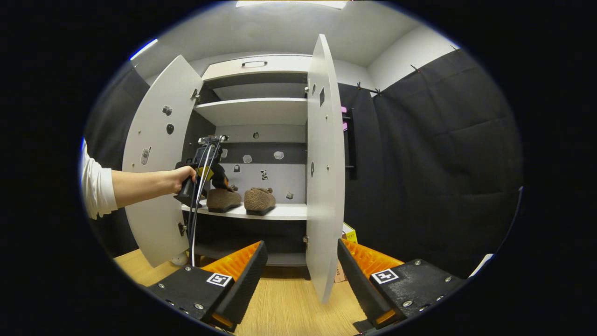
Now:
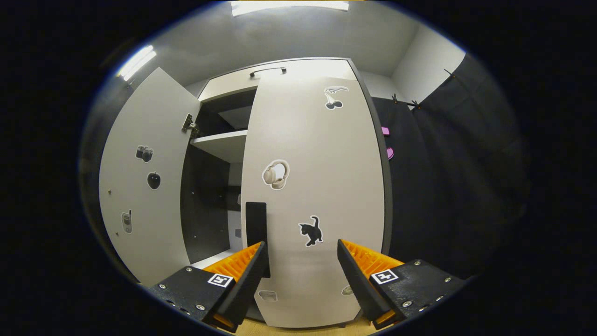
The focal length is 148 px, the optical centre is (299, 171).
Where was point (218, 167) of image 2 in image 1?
[208, 128]
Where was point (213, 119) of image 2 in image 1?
[209, 93]
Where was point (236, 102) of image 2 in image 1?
[230, 81]
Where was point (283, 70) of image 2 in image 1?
[265, 63]
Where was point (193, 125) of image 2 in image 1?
[197, 96]
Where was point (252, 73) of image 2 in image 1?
[244, 62]
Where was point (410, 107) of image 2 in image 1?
[372, 94]
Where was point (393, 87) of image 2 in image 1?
[367, 76]
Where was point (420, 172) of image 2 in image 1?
[372, 145]
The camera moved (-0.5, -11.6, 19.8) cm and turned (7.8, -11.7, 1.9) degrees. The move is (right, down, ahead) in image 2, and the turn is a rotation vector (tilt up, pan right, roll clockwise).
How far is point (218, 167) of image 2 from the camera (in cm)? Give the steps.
In image 1: (208, 128)
Lens distortion: too large to triangulate
Depth by eye ≈ 53.9 cm
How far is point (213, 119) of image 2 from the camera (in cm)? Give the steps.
In image 1: (209, 93)
Lens distortion: too large to triangulate
Depth by eye ≈ 45.0 cm
